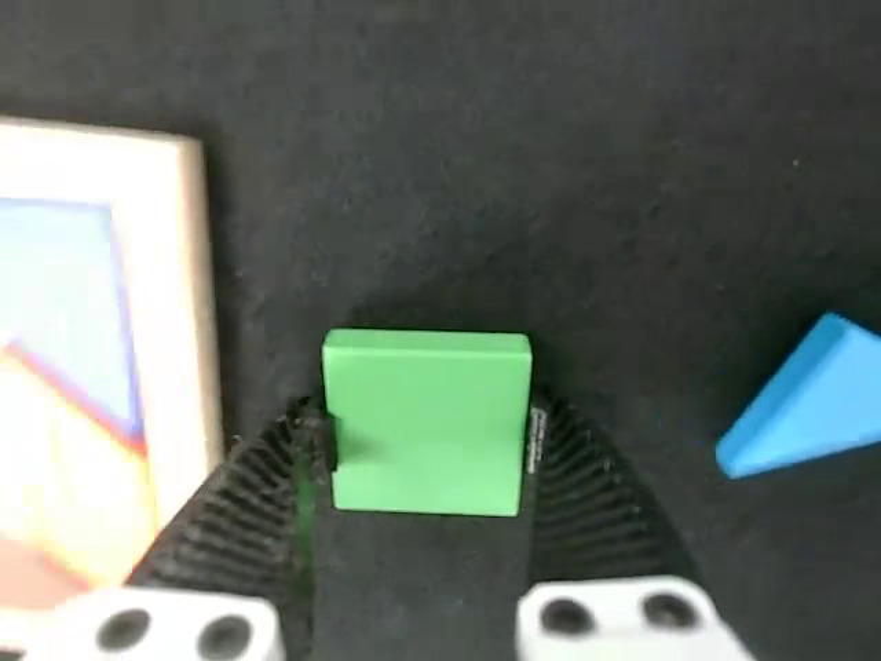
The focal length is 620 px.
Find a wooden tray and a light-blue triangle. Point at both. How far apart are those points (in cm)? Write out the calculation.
Wooden tray: at (194, 276), depth ≈ 11.3 cm
Light-blue triangle: at (804, 400), depth ≈ 11.5 cm
Offset across the image ≈ 11.3 cm
Depth offset = 11.5 − 11.3 = 0.2 cm
Straight-line distance = √(offset across the image² + depth offset²) = √(11.3² + 0.2²) = 11.3 cm
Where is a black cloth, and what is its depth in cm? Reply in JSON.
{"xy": [551, 167], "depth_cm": 10.8}
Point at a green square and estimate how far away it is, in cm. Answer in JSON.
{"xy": [427, 400], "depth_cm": 11.4}
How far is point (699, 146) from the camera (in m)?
0.106
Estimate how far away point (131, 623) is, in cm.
7.5
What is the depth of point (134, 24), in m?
0.098
